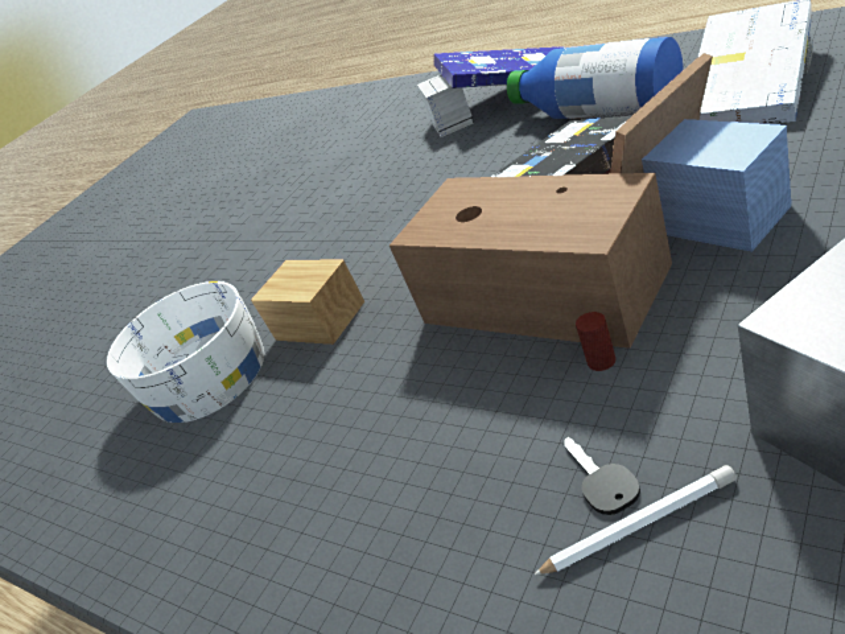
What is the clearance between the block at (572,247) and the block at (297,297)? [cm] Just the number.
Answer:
6.5
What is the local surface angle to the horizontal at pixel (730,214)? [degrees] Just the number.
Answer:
90
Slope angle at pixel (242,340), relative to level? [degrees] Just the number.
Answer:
85
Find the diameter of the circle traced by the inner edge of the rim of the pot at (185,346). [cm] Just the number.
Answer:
10.0
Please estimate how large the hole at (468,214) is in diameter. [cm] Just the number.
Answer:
1.8
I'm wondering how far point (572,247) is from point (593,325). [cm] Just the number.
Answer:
4.4
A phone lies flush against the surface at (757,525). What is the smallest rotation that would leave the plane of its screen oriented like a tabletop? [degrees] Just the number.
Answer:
0
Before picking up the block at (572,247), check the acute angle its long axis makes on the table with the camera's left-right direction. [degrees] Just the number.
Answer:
32
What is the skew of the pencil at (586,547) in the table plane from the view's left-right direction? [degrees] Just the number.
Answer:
18
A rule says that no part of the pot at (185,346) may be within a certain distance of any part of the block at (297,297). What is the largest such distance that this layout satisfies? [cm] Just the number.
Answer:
0.5
